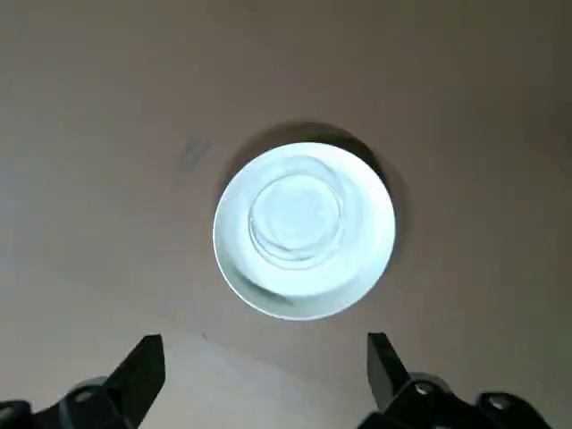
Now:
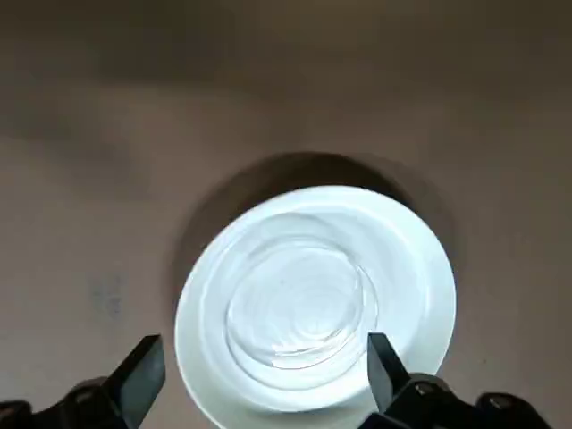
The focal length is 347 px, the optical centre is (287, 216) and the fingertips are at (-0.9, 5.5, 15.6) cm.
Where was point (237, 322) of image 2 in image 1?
[256, 210]
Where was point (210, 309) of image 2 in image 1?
[246, 193]
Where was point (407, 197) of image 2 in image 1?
[387, 181]
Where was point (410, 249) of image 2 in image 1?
[376, 216]
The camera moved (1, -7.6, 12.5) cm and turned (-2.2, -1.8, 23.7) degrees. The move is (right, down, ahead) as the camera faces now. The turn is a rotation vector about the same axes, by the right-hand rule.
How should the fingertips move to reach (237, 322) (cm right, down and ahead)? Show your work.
Same point in image 1: (256, 210)
Lens distortion: small
With the camera's turn undone = (256, 210) rotated by (2.2, 1.8, -23.7) degrees = (264, 208)
Parallax in y = 208 - 322 = -114 px
Pixels from centre = 208 - 216 = -8 px
Depth = (focal length * move down - pixels from centre * move ahead) / parallax = (347 * (-7.6) - (-8) * 12.5) / (-114) = (-2637.2 - (-100)) / (-114) = -2537.2 / (-114) = 22.3 cm
Right of the camera = (x - centre x) * depth / focal length = (237 - 287) * 22.3 / 347 = -3.2 cm
Down from the camera = (y - centre y) * depth / focal length = (322 - 216) * 22.3 / 347 = 6.8 cm
From the fingertips = (right, down, depth) - fingertips = (-3.2, 6.8, 22.3) - (-0.9, 5.5, 15.6) = (-2.3, 1.3, 6.7) cm
Between the fingers? no
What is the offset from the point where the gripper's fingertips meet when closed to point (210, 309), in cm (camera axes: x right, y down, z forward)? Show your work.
Same point in image 1: (246, 193)
Lens distortion: small
With the camera's turn undone = (246, 193) rotated by (2.2, 1.8, -23.7) degrees = (248, 196)
Parallax in y = 196 - 309 = -113 px
Pixels from centre = 196 - 216 = -20 px
Depth = (focal length * move down - pixels from centre * move ahead) / parallax = (347 * (-7.6) - (-20) * 12.5) / (-113) = (-2637.2 - (-250)) / (-113) = -2387.2 / (-113) = 21.1 cm
Right of the camera = (x - centre x) * depth / focal length = (210 - 287) * 21.1 / 347 = -4.7 cm
Down from the camera = (y - centre y) * depth / focal length = (309 - 216) * 21.1 / 347 = 5.7 cm
From the fingertips = (right, down, depth) - fingertips = (-4.7, 5.7, 21.1) - (-0.9, 5.5, 15.6) = (-3.8, 0.2, 5.5) cm
Between the fingers? no
